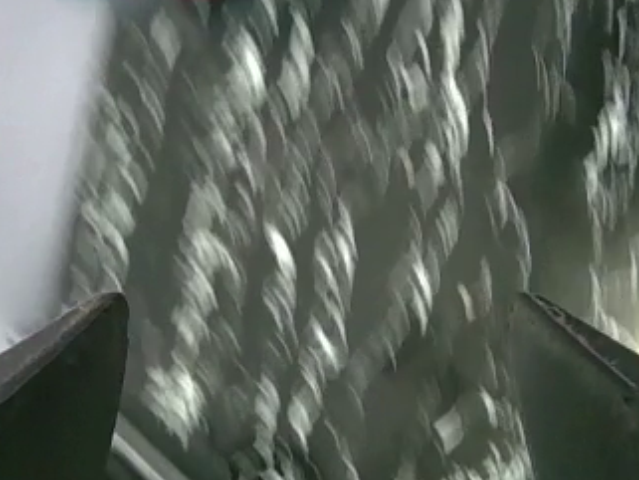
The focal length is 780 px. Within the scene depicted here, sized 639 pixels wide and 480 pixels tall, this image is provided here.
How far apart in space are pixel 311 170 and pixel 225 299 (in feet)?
0.416

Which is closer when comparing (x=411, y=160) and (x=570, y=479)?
(x=570, y=479)

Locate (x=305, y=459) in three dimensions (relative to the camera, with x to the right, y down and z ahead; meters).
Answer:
(-0.009, 0.143, 0.516)

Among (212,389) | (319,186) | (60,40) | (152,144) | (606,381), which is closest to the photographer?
(606,381)

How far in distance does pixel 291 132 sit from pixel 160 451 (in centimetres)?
28.4

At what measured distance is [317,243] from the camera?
20.44 inches

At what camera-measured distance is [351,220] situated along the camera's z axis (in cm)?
49.7

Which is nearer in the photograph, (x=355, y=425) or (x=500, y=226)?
(x=500, y=226)

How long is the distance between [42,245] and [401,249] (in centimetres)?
47.6

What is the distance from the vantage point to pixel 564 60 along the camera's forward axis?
1.297 feet

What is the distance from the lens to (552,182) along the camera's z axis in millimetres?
398

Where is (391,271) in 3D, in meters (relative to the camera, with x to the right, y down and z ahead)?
(0.043, 0.019, 0.472)

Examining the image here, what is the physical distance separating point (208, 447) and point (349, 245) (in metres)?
0.206

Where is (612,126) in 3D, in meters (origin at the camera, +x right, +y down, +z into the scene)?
(0.142, -0.055, 0.376)

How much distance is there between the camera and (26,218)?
785mm

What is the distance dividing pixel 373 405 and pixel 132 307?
0.283 metres

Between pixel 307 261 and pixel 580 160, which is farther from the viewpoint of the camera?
pixel 307 261

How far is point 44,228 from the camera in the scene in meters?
0.801

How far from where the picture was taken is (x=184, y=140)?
63.7 cm

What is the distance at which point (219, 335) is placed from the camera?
1.927 feet

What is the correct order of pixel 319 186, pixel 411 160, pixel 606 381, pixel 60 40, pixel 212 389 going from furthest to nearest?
pixel 60 40 > pixel 212 389 > pixel 319 186 > pixel 411 160 > pixel 606 381

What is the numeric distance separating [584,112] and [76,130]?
0.539 m

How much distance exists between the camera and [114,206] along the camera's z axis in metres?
0.711
